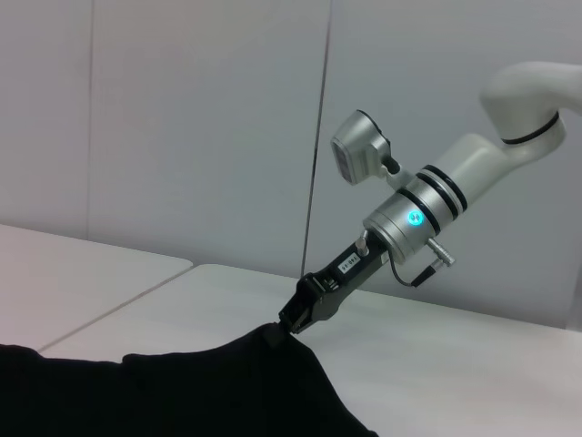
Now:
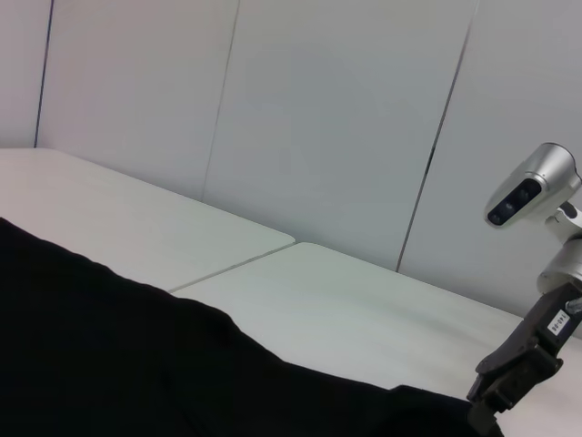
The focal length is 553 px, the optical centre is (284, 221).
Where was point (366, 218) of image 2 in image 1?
[262, 228]
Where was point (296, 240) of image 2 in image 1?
[193, 264]
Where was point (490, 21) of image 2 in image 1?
[347, 15]
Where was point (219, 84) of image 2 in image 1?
[85, 112]
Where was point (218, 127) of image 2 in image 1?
[92, 157]
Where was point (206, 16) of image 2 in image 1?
[59, 43]
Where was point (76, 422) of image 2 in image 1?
out of view
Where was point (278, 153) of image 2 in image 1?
[161, 176]
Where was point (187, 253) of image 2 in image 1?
[68, 299]
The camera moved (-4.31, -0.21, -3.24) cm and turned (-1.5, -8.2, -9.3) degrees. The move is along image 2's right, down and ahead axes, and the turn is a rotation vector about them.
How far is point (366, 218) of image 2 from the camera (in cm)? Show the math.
Same point in image 1: (262, 228)
Lens distortion: small
With the camera's turn undone = (262, 228) rotated by (1.5, 8.2, 9.3) degrees = (341, 216)
Disparity in x = 341 - 366 = -25 px
Pixels from centre = 341 - 284 = 57 px
Depth = (focal length * move right - pixels from centre * move ahead) / disparity = (553 * (-4.31) - 57 * (-3.24)) / (-25) = (-2383.43 - (-184.68)) / (-25) = -2198.75 / (-25) = 88.0 cm
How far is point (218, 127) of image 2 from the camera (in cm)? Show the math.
Same point in image 1: (92, 157)
Lens distortion: small
With the camera's turn undone = (92, 157) rotated by (1.5, 8.2, 9.3) degrees = (190, 122)
Disparity in x = 190 - 218 = -28 px
Pixels from centre = 190 - 284 = -94 px
Depth = (focal length * move right - pixels from centre * move ahead) / disparity = (553 * (-4.31) - (-94) * (-3.24)) / (-28) = (-2383.43 - 304.56) / (-28) = -2687.99 / (-28) = 96.0 cm
